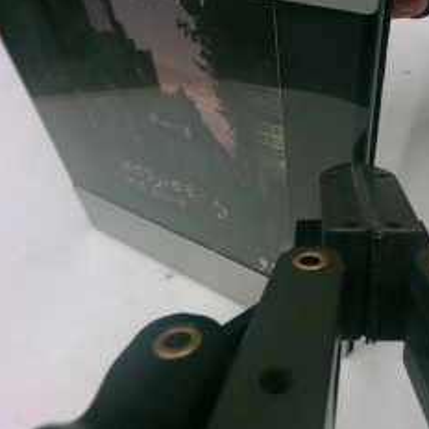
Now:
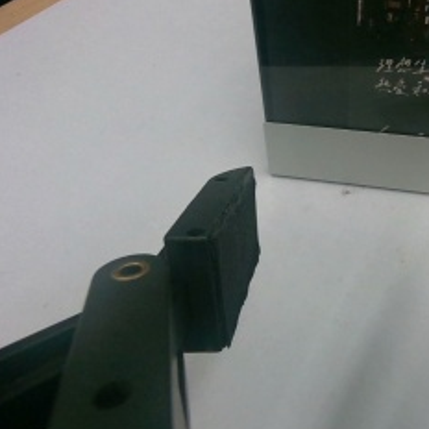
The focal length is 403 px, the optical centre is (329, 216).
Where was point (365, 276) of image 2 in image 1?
hidden
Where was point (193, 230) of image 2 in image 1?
on the gripper
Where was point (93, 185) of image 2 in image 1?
out of view
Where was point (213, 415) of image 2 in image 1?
out of view
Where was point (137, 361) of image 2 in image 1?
on the gripper
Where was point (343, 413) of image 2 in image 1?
out of view
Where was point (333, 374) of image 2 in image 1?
out of view
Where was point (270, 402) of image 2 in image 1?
out of view
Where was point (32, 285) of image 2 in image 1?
out of view
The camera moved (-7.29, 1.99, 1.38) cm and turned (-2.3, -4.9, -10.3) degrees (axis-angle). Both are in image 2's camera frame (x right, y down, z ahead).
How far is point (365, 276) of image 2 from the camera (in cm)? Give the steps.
In image 1: hidden, so can't triangulate
Estimated depth ≈ 16.4 cm
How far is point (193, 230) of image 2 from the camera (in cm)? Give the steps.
In image 1: it moves with the camera, so can't triangulate
Estimated depth ≈ 7.7 cm
